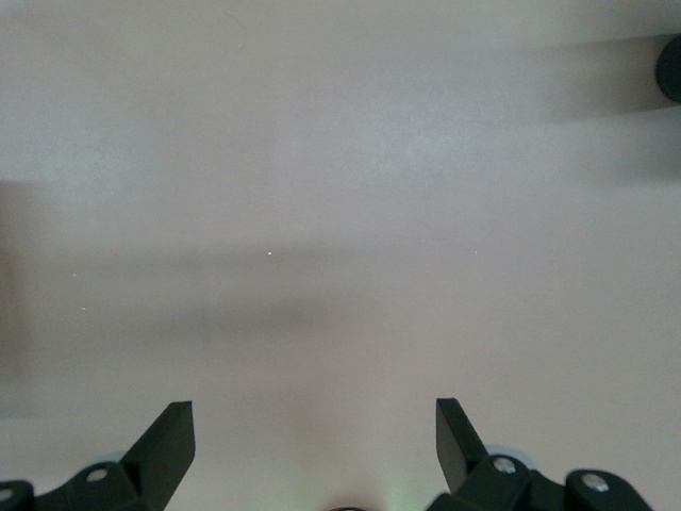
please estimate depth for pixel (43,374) 67.4 cm, roughly.
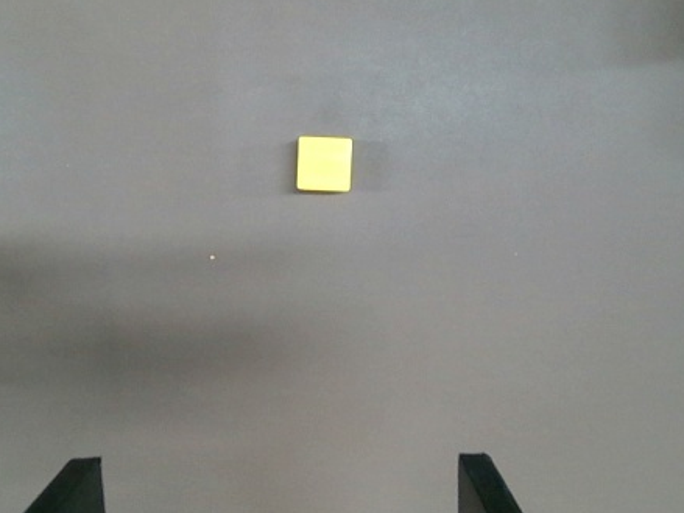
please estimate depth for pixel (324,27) 58.3 cm, roughly.
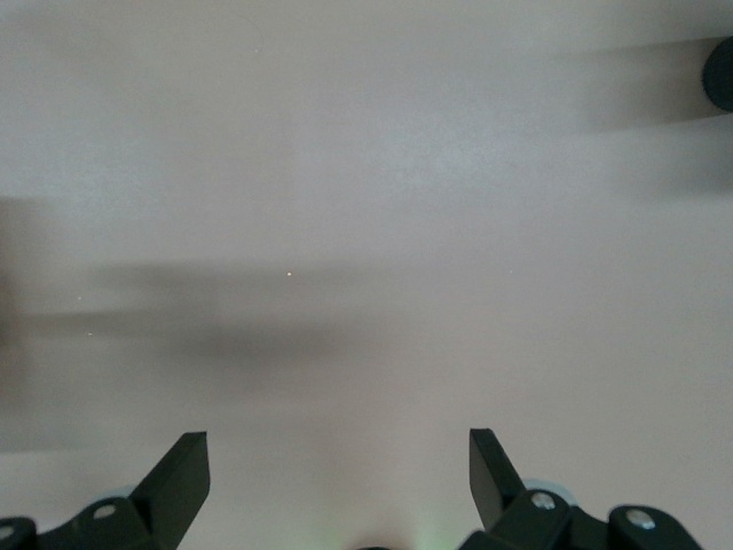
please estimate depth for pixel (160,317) 64.7 cm, roughly.
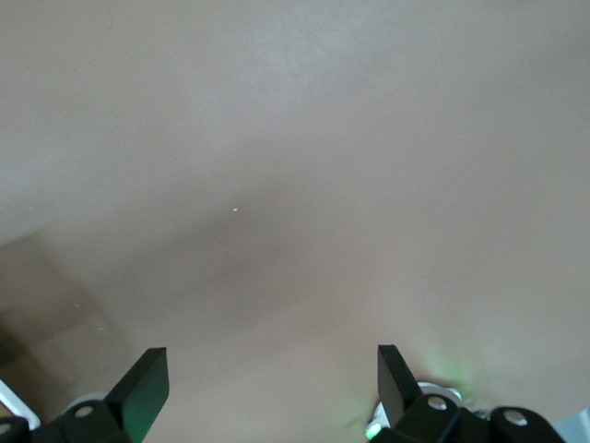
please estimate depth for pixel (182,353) 62.3 cm, roughly.
